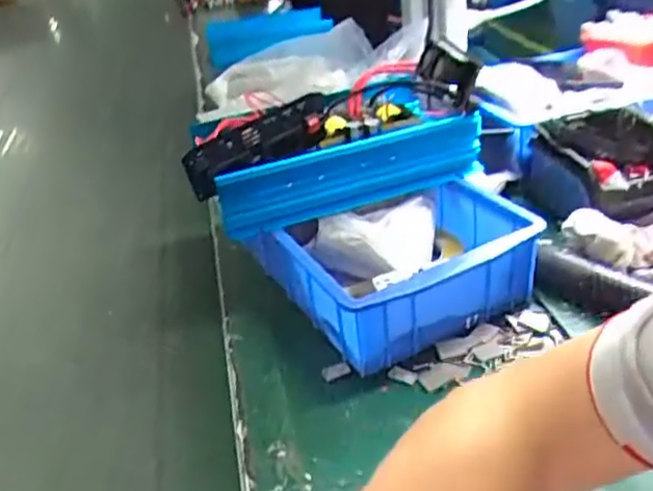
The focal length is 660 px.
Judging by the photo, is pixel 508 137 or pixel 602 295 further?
pixel 508 137

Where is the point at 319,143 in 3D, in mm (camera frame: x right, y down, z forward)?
(-6, -97, 628)

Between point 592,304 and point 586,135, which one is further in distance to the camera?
point 586,135

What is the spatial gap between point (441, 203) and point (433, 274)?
6.46 inches

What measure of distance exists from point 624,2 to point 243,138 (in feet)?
6.402

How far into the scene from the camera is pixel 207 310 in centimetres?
66.5

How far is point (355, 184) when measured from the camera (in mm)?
633

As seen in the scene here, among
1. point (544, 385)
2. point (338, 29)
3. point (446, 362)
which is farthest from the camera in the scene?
point (338, 29)

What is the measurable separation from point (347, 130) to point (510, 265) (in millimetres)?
200

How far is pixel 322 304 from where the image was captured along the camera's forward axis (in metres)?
0.557

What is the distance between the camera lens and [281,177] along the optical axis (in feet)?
1.965

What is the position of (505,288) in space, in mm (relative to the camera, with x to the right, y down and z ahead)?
(154, 37, 571)

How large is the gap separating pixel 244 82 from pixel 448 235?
1.818ft

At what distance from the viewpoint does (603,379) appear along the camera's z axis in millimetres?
261

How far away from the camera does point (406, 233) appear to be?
0.648 metres

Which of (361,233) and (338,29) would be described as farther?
(338,29)

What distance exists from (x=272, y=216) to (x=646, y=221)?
14.89 inches

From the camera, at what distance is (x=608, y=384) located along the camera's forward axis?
0.847 ft

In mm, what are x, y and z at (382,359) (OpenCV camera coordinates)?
(45, 93, 543)

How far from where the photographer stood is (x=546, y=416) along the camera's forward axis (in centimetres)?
27.2

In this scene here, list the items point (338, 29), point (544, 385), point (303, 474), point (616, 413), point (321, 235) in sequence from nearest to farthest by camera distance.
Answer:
point (616, 413)
point (544, 385)
point (303, 474)
point (321, 235)
point (338, 29)

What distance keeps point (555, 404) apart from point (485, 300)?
29.7 cm

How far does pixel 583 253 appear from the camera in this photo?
0.597 meters
